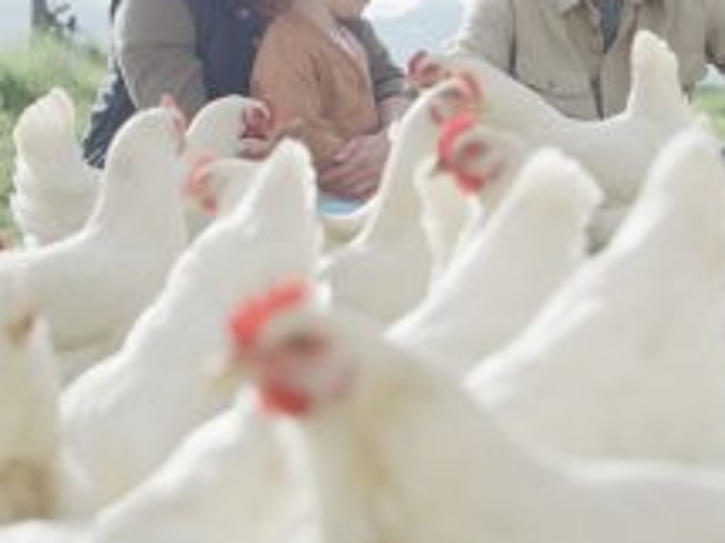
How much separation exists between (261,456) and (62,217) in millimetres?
3382

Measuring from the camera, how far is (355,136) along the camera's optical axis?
6259mm

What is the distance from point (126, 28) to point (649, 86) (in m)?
1.89

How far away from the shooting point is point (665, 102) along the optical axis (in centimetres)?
502

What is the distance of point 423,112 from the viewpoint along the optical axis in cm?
425

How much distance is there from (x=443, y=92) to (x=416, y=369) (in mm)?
2436

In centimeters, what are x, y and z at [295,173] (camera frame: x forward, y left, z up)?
(344, 12, 18)

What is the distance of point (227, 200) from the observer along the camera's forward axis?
4.39 meters

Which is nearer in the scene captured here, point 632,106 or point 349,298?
point 349,298

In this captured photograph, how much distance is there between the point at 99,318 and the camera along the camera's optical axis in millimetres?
4094

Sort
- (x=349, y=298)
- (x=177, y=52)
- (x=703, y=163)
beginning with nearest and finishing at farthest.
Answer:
(x=703, y=163), (x=349, y=298), (x=177, y=52)

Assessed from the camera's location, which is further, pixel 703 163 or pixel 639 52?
pixel 639 52

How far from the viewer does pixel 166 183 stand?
4.24 metres

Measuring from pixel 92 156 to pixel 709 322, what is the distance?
421cm

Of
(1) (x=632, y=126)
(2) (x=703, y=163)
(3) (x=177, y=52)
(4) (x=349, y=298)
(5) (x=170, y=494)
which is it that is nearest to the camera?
(5) (x=170, y=494)

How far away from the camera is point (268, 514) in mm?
2185

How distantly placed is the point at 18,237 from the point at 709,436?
4575mm

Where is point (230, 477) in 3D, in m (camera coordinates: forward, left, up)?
(2.19, 0.15, -0.24)

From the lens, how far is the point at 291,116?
6.01 meters

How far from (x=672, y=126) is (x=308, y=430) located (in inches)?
120

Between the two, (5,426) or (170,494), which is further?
(5,426)

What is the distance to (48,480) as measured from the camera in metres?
2.74

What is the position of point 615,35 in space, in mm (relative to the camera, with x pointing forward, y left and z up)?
(6645, -898, 839)
